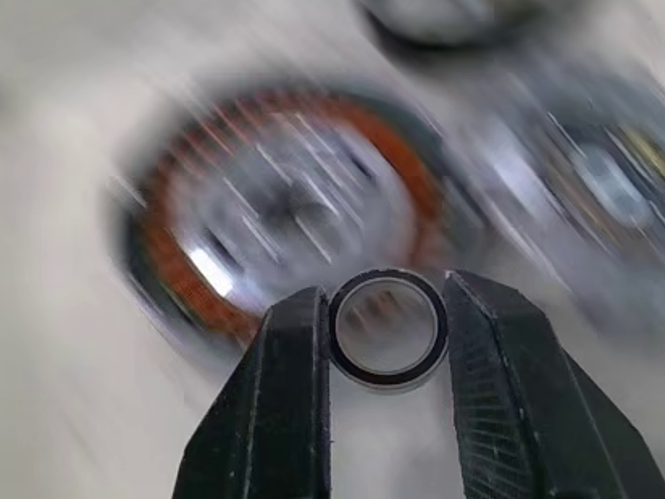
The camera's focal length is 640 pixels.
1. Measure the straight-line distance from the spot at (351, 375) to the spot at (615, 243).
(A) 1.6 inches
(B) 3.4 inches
B
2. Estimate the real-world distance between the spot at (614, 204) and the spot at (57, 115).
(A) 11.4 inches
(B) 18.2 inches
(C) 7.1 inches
C
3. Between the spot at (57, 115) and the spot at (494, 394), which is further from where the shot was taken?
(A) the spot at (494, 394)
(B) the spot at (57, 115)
B
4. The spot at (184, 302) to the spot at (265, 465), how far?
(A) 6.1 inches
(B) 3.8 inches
B
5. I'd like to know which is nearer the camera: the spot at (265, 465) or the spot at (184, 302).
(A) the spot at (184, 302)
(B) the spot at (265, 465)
B
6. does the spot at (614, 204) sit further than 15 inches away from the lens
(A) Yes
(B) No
B
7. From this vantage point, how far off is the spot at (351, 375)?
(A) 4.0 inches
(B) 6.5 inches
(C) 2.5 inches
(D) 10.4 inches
A
